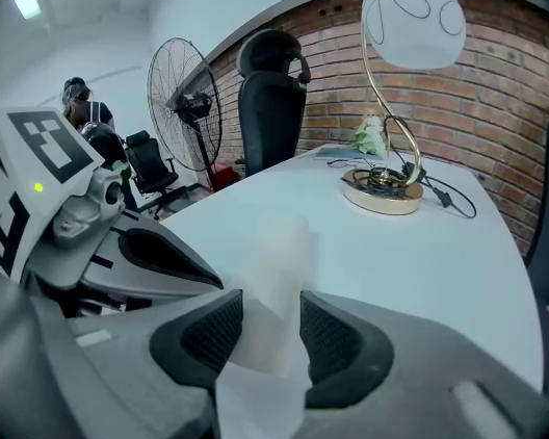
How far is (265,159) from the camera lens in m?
0.453

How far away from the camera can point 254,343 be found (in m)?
0.105

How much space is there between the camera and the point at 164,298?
8.3cm

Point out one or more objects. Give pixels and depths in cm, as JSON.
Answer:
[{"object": "case", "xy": [276, 268], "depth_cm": 16.6}]

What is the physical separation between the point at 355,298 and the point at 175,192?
2.664m

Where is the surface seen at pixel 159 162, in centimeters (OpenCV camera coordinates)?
(-165.0, -80.1, 188.3)

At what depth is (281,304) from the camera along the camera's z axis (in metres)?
0.132

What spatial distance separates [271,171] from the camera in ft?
1.434

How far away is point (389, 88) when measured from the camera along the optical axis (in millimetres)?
402

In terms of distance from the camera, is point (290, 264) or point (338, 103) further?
point (338, 103)

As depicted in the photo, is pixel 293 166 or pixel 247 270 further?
pixel 293 166

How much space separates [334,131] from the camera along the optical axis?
0.655m

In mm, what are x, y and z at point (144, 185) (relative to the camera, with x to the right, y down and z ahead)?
(-1744, -437, 1720)

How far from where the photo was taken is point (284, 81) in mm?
347

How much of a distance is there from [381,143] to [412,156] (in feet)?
0.624

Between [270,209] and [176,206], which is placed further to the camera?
[176,206]

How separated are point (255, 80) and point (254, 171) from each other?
0.780ft

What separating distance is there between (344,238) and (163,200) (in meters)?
2.512
